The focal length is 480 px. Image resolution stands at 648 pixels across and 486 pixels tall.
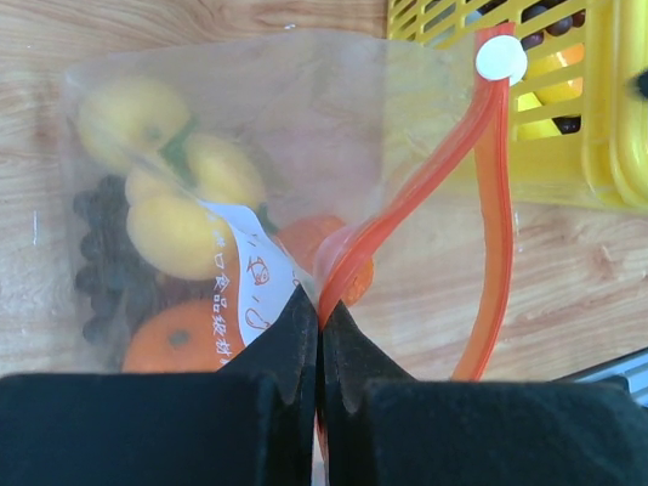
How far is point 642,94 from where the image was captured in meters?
0.164

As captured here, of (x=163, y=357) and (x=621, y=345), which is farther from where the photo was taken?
(x=621, y=345)

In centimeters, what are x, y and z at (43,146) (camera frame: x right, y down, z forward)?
(-18.0, -6.2, 30.0)

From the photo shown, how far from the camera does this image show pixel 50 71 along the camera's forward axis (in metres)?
0.301

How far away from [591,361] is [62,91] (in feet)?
1.898

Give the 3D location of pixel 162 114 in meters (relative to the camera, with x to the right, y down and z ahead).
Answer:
(-0.110, -0.086, 0.318)

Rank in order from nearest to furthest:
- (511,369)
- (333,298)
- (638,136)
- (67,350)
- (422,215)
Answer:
(333,298) → (638,136) → (67,350) → (422,215) → (511,369)

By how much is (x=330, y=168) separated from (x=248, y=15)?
0.131 metres

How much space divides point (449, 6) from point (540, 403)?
12.91 inches

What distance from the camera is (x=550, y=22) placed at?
0.221 meters

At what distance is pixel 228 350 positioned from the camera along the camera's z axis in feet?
0.768

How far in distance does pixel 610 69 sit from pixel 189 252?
203 millimetres

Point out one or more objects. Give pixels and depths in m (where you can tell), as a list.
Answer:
- red zipper (428, 184)
- bag (278, 116): 0.363 m

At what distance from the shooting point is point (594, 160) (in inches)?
7.62

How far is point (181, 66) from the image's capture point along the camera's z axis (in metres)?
0.336

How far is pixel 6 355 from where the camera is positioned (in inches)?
11.53

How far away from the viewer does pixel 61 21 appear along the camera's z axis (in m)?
0.303

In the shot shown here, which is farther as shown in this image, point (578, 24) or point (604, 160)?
point (578, 24)
